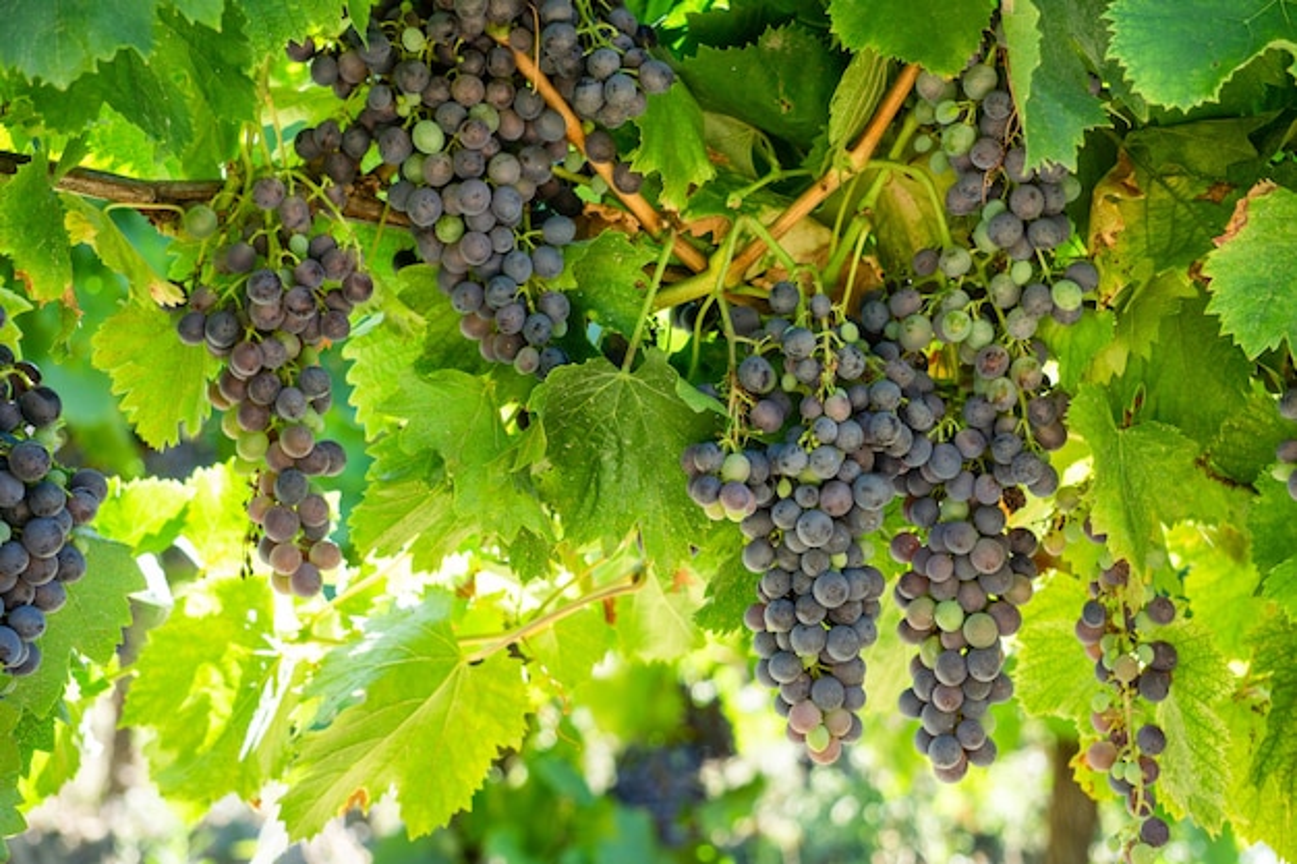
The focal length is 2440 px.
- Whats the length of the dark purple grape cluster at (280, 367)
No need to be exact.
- 138 mm.
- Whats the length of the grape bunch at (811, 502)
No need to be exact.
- 155 mm.
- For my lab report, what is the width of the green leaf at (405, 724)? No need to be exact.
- 110 mm.
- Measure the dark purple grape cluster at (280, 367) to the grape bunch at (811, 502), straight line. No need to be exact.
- 182 mm.
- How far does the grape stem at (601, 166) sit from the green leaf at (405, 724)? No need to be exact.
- 268 mm.
